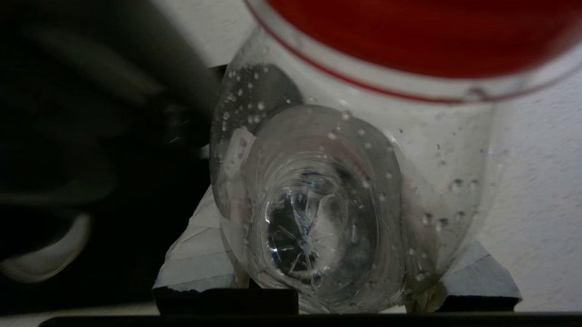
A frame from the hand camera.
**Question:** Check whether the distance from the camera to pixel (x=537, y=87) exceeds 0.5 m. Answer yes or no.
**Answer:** No

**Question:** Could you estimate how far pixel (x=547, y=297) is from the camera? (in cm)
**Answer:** 23.3 cm

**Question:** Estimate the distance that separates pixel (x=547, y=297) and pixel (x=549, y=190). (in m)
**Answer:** 0.089 m

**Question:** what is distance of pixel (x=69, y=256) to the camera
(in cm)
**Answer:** 29.0 cm

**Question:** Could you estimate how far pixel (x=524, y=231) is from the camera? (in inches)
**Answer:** 9.8 in

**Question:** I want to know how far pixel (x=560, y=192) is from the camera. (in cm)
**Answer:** 25.3 cm

